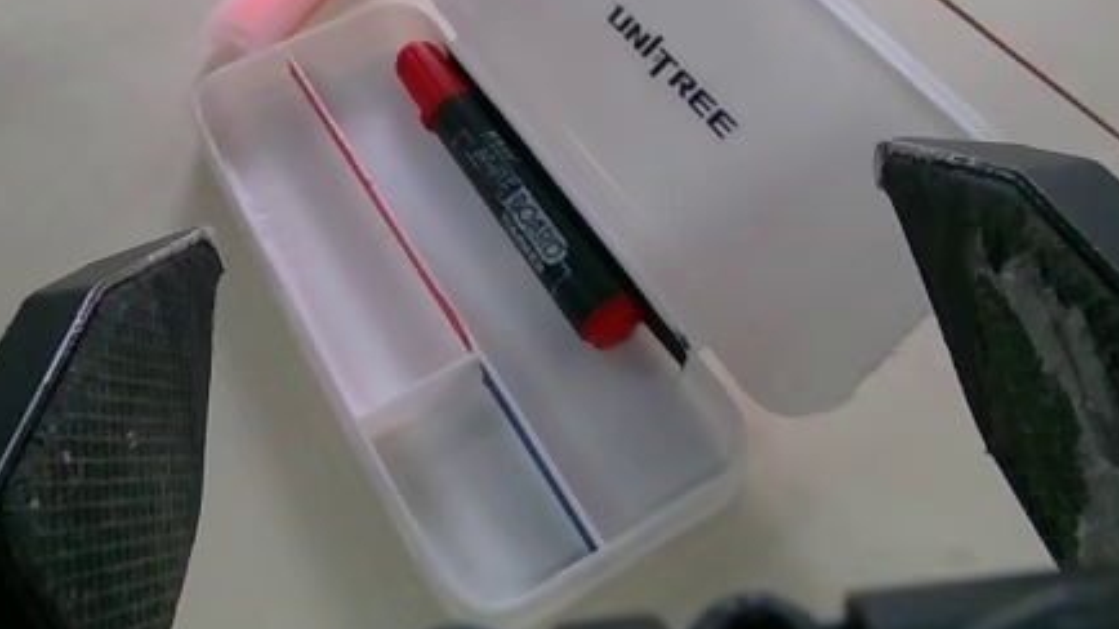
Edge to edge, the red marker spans 1.9 cm.
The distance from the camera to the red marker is 29.5 cm.
